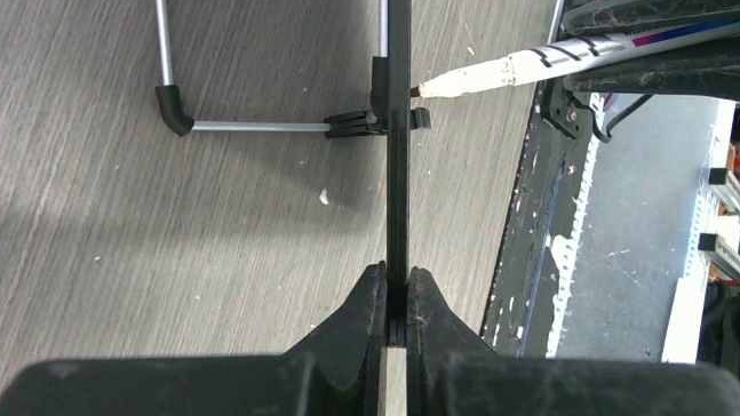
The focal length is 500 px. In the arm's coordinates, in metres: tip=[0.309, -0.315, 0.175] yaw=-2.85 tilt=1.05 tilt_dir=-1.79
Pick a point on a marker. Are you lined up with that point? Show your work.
Marker: at (572, 55)
Where the gripper would land if lowered vertically: (207, 247)
Offset right in the picture ≈ 0.038 m
Offset up in the picture ≈ 0.067 m
Picture right, in the arm's axes = (cos(yaw), sin(yaw)) = (cos(-2.85), sin(-2.85)) = (-0.958, -0.287)
Picture up, in the arm's axes = (-sin(yaw), cos(yaw)) = (0.287, -0.958)
Move = offset right · picture right + offset up · picture up = 0.038 · (-0.958, -0.287) + 0.067 · (0.287, -0.958) = (-0.017, -0.075) m
Target = tip + move = (0.309, -0.315) + (-0.017, -0.075) = (0.292, -0.390) m
Distance to move = √((-0.017)² + (-0.075)²) = 0.077 m
Lined up (within 0.02 m)? 0.077 ≥ 0.02, so no
